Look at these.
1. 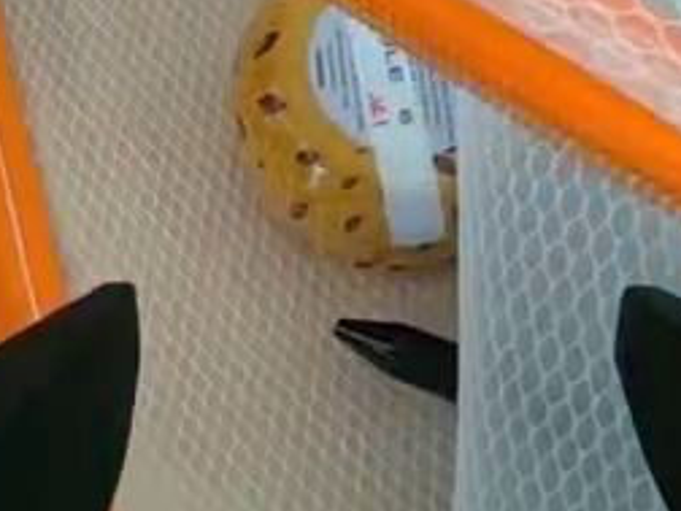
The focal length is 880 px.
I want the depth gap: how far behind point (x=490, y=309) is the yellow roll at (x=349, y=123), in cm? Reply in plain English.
The distance from the camera to the yellow roll at (x=349, y=123) exceeds that to point (x=490, y=309) by 2.6 cm.
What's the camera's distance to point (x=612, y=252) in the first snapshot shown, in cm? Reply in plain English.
Relative to the camera, point (x=612, y=252) in the first snapshot shown sits at a depth of 11.7 cm.
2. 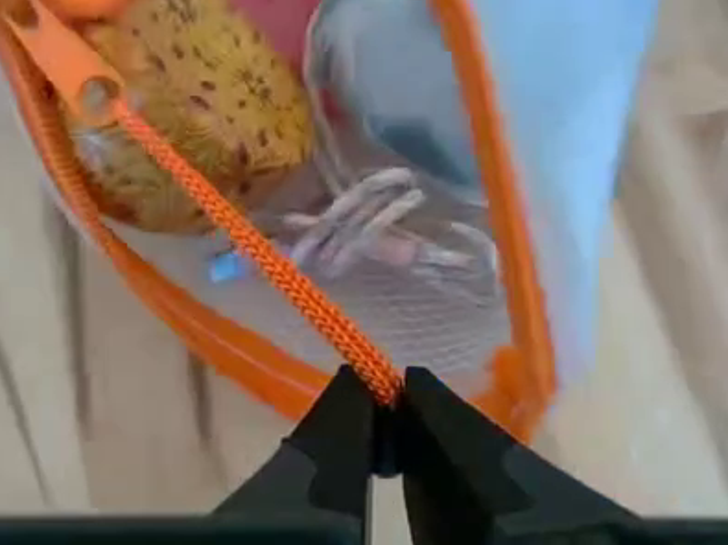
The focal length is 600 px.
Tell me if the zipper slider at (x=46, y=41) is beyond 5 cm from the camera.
Yep.
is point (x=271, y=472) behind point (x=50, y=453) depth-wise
Nope.
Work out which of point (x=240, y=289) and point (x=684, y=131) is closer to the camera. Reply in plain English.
Measured from the camera, the closer of point (x=240, y=289) and point (x=684, y=131) is point (x=240, y=289).
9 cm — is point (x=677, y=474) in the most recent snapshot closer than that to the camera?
Nope.
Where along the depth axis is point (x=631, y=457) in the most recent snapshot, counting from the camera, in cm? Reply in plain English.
The distance between the camera and point (x=631, y=457) in the most recent snapshot comes out to 18.7 cm.
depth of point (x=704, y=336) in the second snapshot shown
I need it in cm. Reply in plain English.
Point (x=704, y=336) in the second snapshot shown is at a depth of 20.5 cm.
